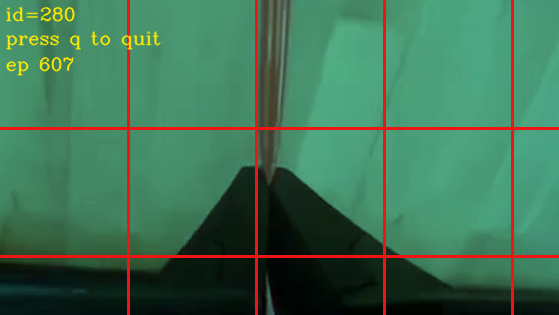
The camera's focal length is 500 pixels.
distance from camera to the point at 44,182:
0.266 m
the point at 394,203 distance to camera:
0.330 m
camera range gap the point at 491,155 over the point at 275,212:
0.242 m
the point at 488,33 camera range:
0.291 m
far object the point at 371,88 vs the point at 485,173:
the point at 485,173
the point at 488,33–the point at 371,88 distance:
0.073 m
